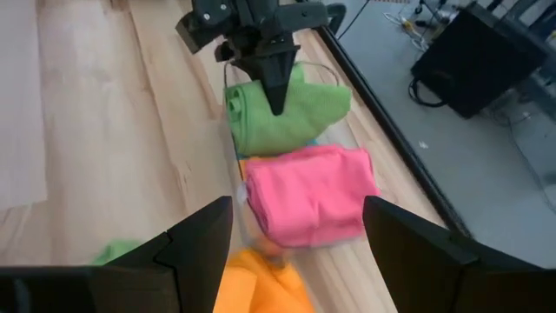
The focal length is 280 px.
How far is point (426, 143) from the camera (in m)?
1.89
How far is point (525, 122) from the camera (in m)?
2.40
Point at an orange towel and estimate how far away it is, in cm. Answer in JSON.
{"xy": [261, 287], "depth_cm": 29.5}
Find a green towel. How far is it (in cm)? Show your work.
Pixel: (269, 135)
Edges: (231, 128), (349, 90)
Apparent size = √((349 - 231)² + (128 - 90)²) = 124 px
Physical size ≈ 14.4 cm
Distance = focal length × physical size / apparent size = 280 × 14.4 / 124 = 32.5 cm
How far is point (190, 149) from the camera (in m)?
0.40
